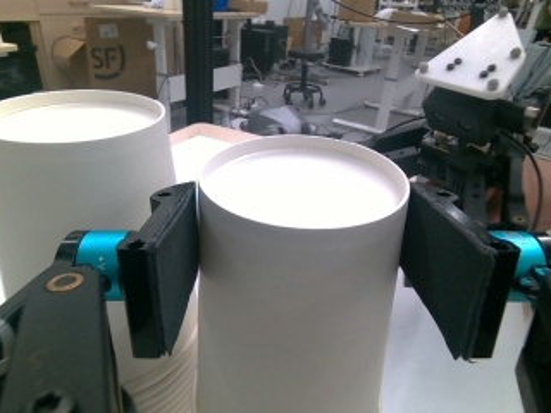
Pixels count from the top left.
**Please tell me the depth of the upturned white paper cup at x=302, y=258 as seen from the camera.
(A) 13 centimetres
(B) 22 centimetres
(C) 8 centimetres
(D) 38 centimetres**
(C)

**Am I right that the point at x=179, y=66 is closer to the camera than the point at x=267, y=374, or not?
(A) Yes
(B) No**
(B)

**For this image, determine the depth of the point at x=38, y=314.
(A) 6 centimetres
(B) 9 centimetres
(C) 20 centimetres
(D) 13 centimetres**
(A)

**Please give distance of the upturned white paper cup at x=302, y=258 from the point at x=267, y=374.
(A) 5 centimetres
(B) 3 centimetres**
(B)

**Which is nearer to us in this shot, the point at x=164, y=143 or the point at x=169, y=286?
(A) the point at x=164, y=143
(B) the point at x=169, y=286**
(B)

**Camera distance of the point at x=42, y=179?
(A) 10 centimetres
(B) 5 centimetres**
(A)

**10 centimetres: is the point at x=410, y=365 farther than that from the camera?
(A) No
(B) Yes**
(B)

